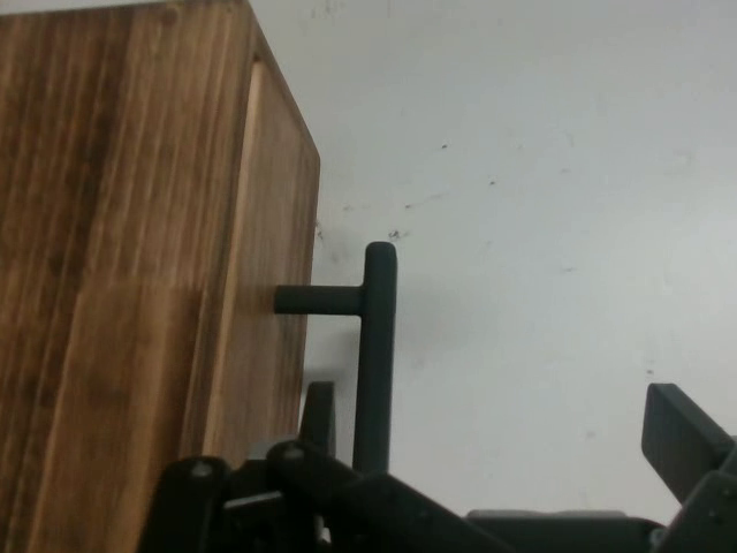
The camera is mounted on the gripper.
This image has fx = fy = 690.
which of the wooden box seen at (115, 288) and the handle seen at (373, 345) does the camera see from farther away The handle is farther.
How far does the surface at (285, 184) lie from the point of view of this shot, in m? 0.342 m, roughly.
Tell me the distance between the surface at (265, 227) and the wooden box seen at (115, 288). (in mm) About 74 mm.
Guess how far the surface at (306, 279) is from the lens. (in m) 0.387 m from the camera.
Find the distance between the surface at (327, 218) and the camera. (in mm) 410 mm from the camera.
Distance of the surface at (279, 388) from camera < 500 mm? Yes
